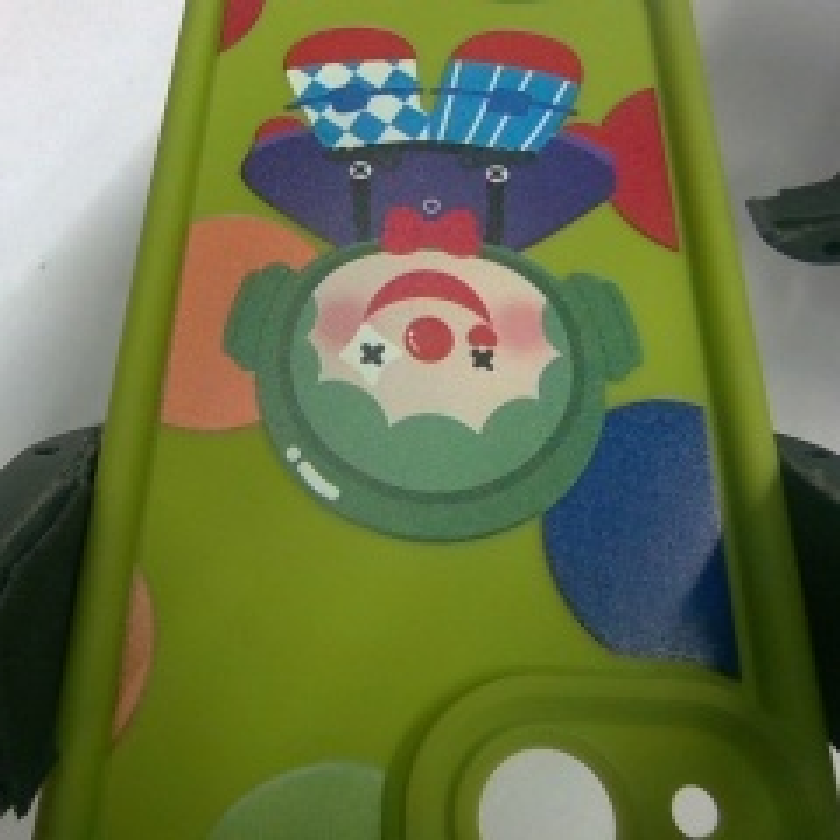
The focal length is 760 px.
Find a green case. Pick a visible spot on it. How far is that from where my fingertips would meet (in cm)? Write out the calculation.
Where the fingertips would meet: at (414, 470), depth ≈ 11.4 cm
Green case: at (439, 607), depth ≈ 7.2 cm
Forward = object depth - fingertip depth = 7.2 - 11.4 = -4.2 cm
Right of the fingertips ≈ -0.1 cm
Down from the fingertips ≈ 1.0 cm
Total distance = √(forward² + right² + down²) = √((-4.2)² + (-0.1)² + 1.0²) = 4.3 cm
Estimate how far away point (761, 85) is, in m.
0.207
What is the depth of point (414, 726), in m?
0.067
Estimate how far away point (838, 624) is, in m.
0.069
